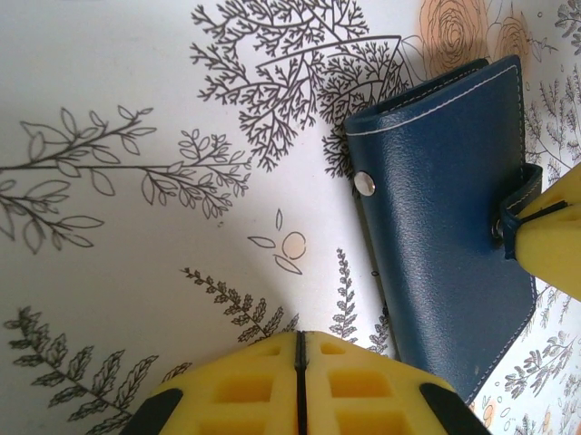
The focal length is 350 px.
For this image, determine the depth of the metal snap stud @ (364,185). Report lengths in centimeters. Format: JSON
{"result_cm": 9.0}
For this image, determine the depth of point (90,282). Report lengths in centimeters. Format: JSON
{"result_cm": 6.4}
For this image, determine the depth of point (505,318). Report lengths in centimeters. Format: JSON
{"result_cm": 13.3}
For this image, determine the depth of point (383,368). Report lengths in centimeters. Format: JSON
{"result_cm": 6.9}
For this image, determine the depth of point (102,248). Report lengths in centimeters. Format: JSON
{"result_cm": 6.4}
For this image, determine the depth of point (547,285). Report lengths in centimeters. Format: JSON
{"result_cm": 20.1}
